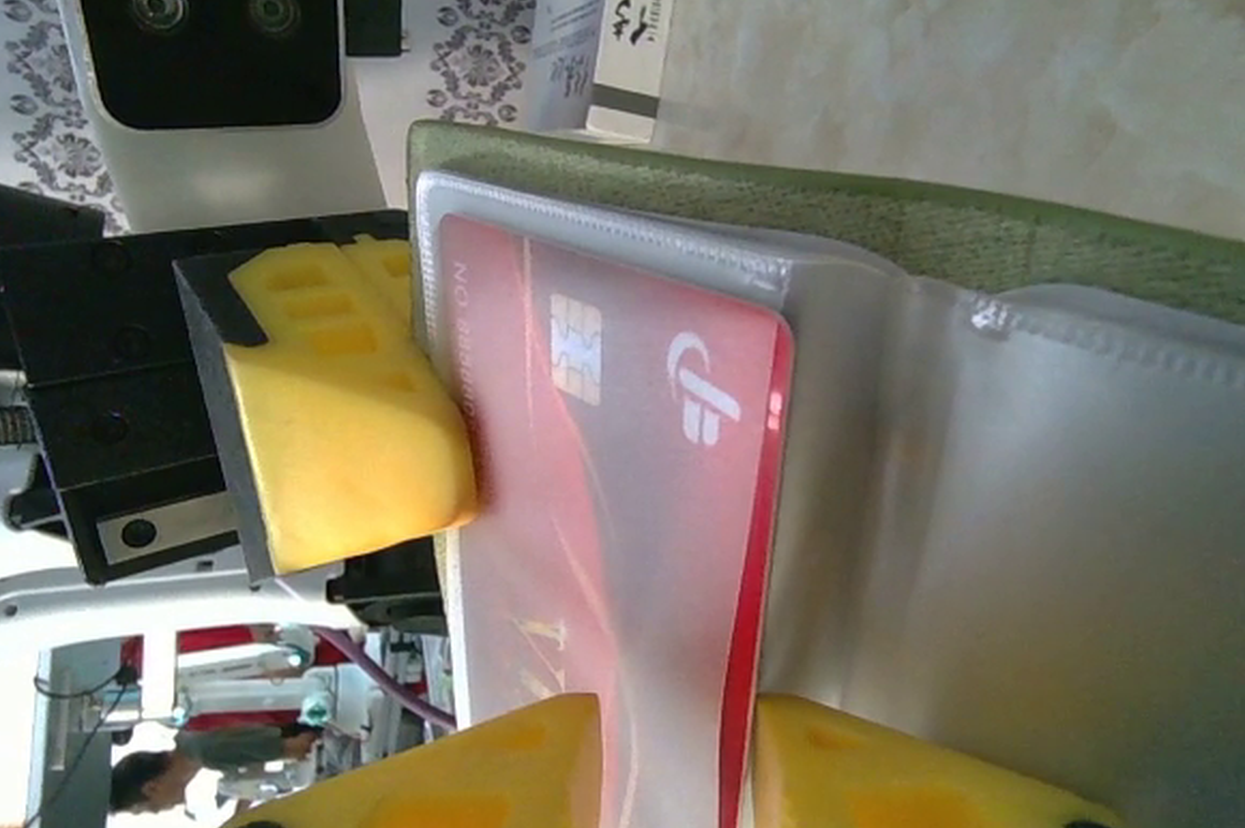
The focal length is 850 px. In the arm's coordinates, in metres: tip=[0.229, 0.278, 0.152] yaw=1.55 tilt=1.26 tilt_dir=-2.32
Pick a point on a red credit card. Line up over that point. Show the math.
Red credit card: pixel (604, 541)
Spot straight below the gripper: (695, 736)
Gap right in the picture ~ -0.001 m
Gap up in the picture ~ 0.022 m
Picture right, in the arm's axes = (cos(yaw), sin(yaw)) = (cos(1.55), sin(1.55)) = (0.021, 1.000)
Picture up, in the arm's axes = (-sin(yaw), cos(yaw)) = (-1.000, 0.021)
Move = gap right * picture right + gap up * picture up = -0.001 * (0.021, 1.000) + 0.022 * (-1.000, 0.021) = (-0.022, -0.001) m
Target = tip + move = (0.229, 0.278) + (-0.022, -0.001) = (0.207, 0.277) m
Length of the move = sqrt((-0.022)**2 + (-0.001)**2) = 0.022 m
Already lined up (within 0.02 m)? 0.022 >= 0.02, so no
